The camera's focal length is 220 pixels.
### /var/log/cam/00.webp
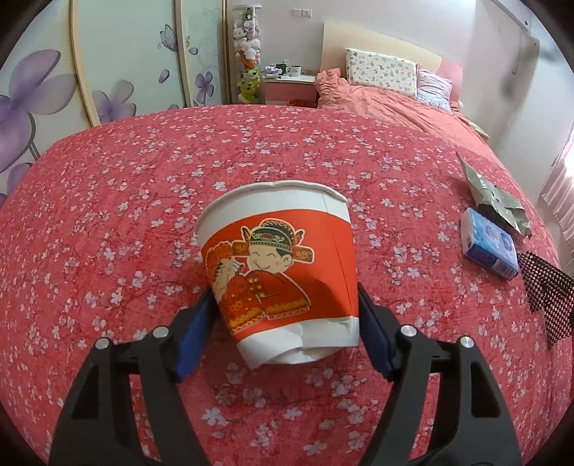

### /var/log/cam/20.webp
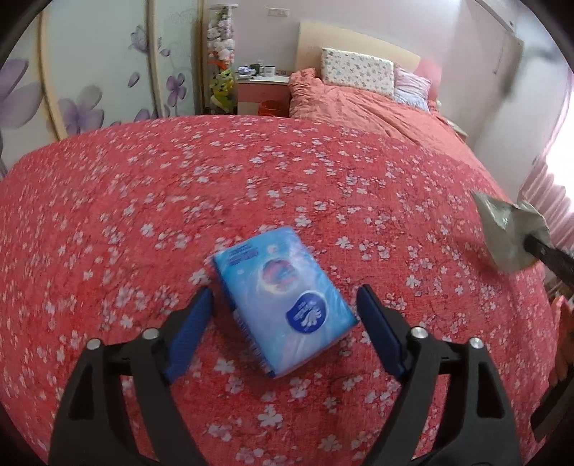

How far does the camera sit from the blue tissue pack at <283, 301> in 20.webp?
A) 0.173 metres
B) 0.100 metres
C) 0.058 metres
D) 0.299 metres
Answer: B
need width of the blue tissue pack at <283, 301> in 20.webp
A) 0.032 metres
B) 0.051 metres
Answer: B
